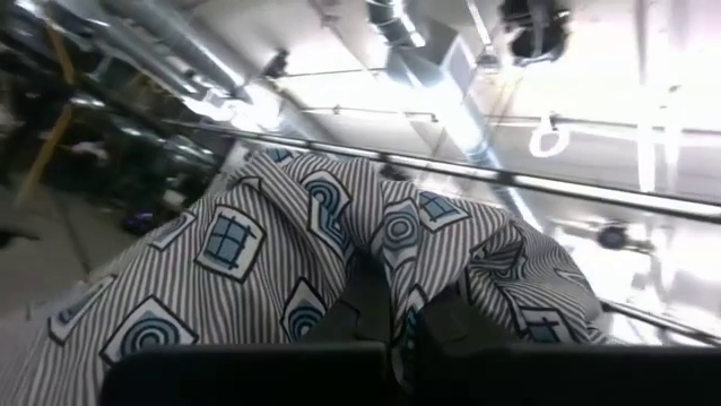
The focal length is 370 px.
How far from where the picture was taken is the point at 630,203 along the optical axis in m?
2.532

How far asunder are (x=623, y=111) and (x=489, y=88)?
2.804 feet

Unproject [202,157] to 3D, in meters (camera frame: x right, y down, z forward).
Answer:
(-2.091, -0.598, 4.828)

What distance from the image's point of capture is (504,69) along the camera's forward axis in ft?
8.226

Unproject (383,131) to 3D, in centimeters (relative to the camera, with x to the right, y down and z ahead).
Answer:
(23.8, -73.4, 379.3)

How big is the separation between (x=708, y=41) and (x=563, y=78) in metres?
0.687

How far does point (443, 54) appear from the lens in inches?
89.10

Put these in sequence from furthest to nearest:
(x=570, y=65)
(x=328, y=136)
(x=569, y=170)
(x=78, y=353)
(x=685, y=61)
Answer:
(x=328, y=136) → (x=569, y=170) → (x=570, y=65) → (x=685, y=61) → (x=78, y=353)

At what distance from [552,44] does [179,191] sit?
14.210ft

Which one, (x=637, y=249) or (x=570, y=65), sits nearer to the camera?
(x=570, y=65)

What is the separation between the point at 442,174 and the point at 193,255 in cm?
326.4

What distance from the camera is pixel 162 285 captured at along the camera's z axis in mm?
95

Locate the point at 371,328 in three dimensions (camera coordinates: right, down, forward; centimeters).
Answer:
(0.2, 2.2, 6.3)

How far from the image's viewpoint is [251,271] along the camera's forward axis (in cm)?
9.9

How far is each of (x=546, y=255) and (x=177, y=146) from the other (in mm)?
5230

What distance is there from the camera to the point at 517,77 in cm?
250.0

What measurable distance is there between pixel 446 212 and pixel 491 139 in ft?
10.471

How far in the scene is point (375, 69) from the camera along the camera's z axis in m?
3.209

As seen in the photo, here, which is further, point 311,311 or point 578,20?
point 578,20

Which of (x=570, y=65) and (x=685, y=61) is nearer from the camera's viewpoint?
(x=685, y=61)

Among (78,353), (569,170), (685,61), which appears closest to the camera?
(78,353)

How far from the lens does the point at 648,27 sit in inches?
72.27

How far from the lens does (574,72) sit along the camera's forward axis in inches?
89.58
